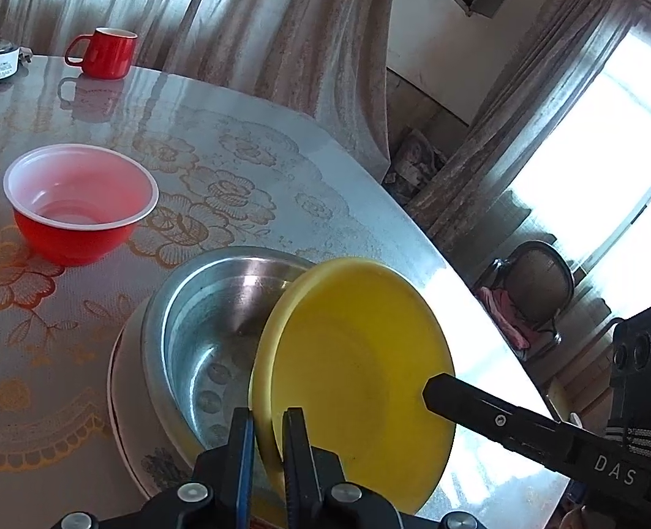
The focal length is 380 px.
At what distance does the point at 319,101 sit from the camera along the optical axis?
5.780ft

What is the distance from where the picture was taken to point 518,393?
1.547 feet

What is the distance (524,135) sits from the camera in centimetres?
212.4

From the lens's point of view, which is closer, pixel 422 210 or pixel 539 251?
pixel 539 251

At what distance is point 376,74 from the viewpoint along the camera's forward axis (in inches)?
73.73

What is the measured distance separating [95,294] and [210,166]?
26.6cm

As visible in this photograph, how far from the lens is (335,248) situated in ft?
1.49

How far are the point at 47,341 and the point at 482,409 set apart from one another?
23.9cm

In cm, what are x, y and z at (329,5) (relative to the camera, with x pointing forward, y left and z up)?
(152.8, -7.9, 127.6)

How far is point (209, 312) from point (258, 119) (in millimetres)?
584

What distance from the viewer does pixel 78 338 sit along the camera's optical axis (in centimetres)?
19.0

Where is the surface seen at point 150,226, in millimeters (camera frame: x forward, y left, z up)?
(303, 151, 36)

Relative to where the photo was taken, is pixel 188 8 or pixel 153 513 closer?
pixel 153 513

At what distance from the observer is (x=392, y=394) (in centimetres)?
18.2

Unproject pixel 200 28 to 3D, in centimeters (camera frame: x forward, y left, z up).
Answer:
(146.5, 52.5, 114.9)

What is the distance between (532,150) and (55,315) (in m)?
2.61

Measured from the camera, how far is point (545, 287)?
6.447 ft

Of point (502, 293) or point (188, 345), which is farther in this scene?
point (502, 293)

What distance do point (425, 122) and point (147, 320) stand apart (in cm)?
303.2

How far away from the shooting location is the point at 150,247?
0.934ft

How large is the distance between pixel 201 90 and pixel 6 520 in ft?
2.53

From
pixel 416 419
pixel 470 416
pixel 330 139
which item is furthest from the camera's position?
pixel 330 139

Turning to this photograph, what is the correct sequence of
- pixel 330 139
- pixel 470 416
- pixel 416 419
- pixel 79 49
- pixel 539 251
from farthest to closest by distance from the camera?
1. pixel 539 251
2. pixel 79 49
3. pixel 330 139
4. pixel 416 419
5. pixel 470 416
